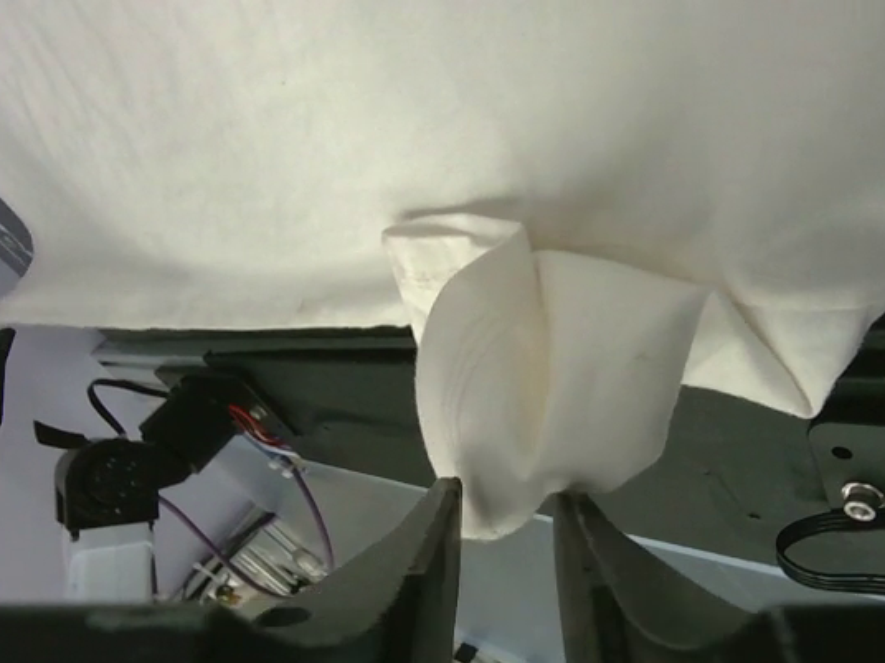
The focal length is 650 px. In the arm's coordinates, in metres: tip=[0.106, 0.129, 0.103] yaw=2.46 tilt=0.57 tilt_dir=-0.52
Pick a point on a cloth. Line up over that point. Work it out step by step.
Cloth: pixel (717, 172)
Where the gripper would land: (505, 487)
Offset right in the picture ≈ 0.006 m
Offset up in the picture ≈ 0.029 m
Picture right, in the arm's axes = (cos(yaw), sin(yaw)) = (cos(2.46), sin(2.46)) = (-0.777, 0.630)
Picture up, in the arm's axes = (-sin(yaw), cos(yaw)) = (-0.630, -0.777)
Move = offset right * picture right + offset up * picture up = 0.006 * (-0.777, 0.630) + 0.029 * (-0.630, -0.777) = (-0.023, -0.019) m
Goal = tip + move = (0.106, 0.129) + (-0.023, -0.019) = (0.083, 0.110) m
Length of the move = sqrt((-0.023)^2 + (-0.019)^2) = 0.030 m
Lined up to begin with (within 0.02 m)? 0.030 >= 0.02, so no
